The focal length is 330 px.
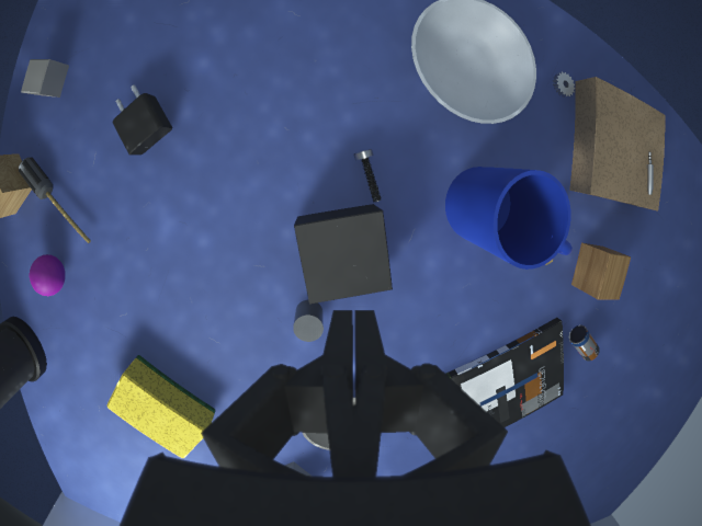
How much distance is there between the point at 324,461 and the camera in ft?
1.170

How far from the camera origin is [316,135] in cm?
25.3

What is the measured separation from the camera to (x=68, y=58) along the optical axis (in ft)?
0.649

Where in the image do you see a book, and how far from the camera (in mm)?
(517, 375), 334 mm

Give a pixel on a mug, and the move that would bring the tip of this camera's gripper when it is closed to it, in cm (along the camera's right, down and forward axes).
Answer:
(520,215), offset (14.9, -7.0, 14.0)

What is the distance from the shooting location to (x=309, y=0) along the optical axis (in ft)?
0.712

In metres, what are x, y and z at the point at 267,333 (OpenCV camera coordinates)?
(-0.079, 0.066, 0.299)

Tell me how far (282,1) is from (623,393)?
0.716 metres

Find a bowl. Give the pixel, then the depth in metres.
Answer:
[474, 59], 0.240 metres

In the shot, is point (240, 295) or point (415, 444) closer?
point (240, 295)

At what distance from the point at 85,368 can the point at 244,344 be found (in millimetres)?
223

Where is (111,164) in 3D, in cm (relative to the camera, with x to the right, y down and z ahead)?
(-22.0, -9.0, 23.8)

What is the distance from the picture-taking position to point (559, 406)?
1.239 feet

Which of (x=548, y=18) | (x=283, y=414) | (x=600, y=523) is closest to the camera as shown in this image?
(x=283, y=414)

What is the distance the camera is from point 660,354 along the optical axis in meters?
0.391

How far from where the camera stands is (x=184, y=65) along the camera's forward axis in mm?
222

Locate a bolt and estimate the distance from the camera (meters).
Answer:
(369, 173), 0.256 meters

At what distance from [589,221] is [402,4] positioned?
294mm

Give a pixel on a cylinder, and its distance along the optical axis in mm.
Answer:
[308,321], 264 mm

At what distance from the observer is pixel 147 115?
0.688 ft

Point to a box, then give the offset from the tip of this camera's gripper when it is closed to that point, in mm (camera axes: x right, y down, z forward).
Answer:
(343, 253), offset (-6, -34, 113)

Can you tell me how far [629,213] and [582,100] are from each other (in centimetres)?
15.9
